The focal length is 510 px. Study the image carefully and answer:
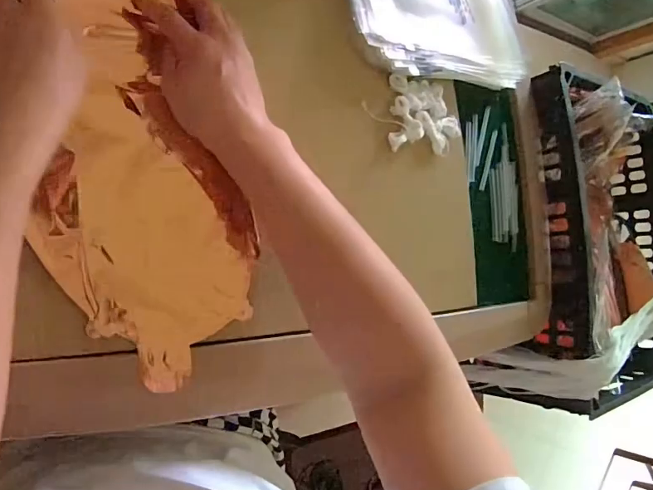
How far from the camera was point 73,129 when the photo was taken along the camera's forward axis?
0.326 m

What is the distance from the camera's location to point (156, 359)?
1.145 feet

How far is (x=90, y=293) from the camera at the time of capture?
32.7cm

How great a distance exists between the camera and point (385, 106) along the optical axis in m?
0.493

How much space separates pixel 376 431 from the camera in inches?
12.33

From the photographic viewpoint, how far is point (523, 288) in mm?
567

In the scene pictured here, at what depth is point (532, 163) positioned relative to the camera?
592mm

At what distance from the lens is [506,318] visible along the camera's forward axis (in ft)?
1.853

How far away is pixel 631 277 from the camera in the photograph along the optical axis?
76.7 cm
